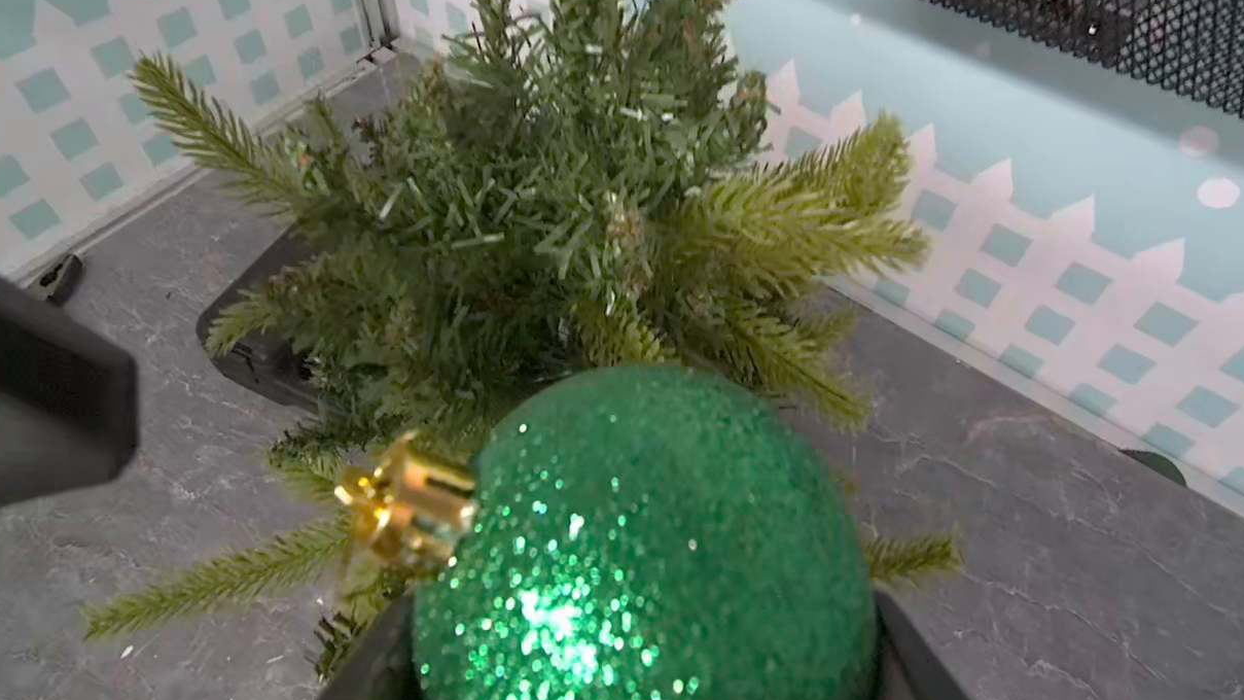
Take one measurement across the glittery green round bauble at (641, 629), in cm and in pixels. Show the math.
Physical span ≈ 5.1 cm
Edges: (414, 629), (874, 629)
Span in pixels = 874 − 414 = 460 px
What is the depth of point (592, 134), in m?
0.193
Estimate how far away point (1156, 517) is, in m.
0.521
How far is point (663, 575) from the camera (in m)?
0.071
